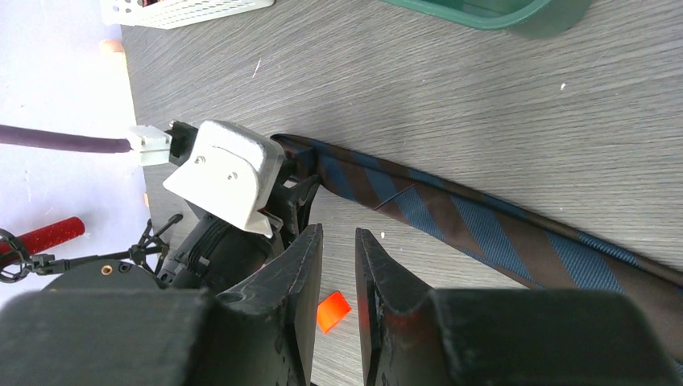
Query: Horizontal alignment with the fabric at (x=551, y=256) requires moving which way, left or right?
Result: Right.
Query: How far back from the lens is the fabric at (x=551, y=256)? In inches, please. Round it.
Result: 8 in.
